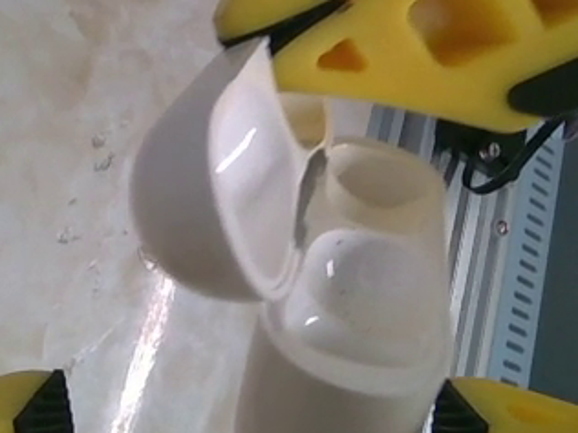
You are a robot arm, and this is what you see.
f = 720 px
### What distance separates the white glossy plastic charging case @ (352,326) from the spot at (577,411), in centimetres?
2.6cm.

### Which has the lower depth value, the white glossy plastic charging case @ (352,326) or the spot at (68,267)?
The white glossy plastic charging case @ (352,326).

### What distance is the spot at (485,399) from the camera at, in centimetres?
8.4cm.

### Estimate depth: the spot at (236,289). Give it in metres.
0.073m.

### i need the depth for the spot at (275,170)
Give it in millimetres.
83mm.

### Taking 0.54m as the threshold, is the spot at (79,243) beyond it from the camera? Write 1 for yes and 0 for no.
0

